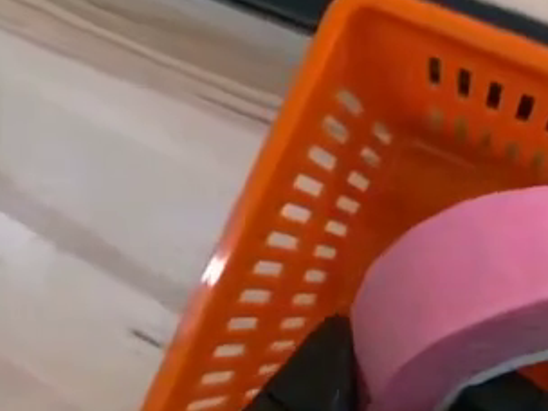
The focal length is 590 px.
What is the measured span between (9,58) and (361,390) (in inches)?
7.40

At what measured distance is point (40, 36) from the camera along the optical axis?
0.214 meters

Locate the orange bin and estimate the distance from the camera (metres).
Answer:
[505,150], 0.140 metres

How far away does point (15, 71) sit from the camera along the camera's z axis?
0.216 meters

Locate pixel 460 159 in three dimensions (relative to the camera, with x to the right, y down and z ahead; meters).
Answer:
(0.050, -0.012, 0.154)

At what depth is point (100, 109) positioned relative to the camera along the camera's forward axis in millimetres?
202

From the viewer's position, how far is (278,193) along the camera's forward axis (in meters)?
0.125

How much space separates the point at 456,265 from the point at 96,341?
0.146 m

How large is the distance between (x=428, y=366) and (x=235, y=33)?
139 millimetres

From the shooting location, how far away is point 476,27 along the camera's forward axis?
0.361ft

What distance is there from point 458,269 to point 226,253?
0.056m

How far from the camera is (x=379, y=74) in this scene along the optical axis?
134mm

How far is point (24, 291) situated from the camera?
205mm

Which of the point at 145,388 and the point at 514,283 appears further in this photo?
the point at 145,388

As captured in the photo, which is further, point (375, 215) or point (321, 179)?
point (375, 215)

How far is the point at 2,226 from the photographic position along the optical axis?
21.1cm

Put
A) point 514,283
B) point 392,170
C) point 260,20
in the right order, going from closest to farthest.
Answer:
point 514,283 → point 392,170 → point 260,20

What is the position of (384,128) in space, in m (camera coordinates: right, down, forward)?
(0.029, -0.020, 0.150)
